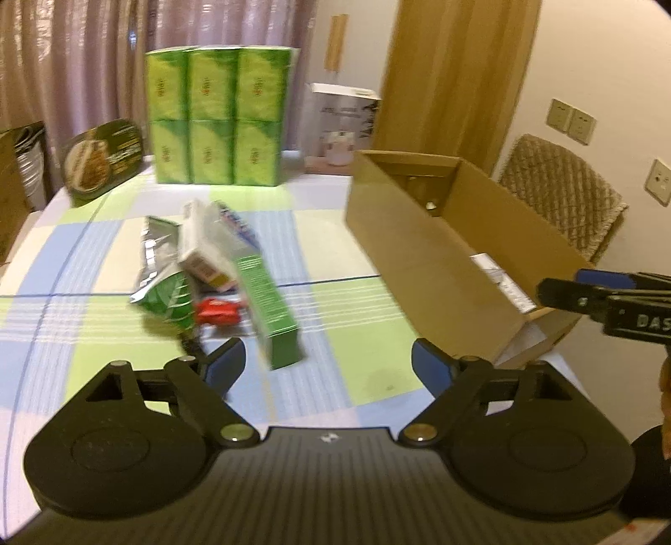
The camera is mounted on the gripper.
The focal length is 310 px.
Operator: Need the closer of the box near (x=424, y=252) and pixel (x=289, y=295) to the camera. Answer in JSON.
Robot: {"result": "box near (x=424, y=252)"}
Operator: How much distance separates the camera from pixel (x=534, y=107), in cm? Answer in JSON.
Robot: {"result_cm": 74.5}
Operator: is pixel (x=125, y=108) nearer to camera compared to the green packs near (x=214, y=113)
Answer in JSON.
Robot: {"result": false}
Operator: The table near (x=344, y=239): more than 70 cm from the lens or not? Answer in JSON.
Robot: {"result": false}
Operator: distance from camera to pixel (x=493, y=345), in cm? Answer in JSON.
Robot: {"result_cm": 24.2}
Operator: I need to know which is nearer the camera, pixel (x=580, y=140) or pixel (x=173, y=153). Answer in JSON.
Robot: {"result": "pixel (x=173, y=153)"}
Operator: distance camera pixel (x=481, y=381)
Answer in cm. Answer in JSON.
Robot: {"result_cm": 8.0}
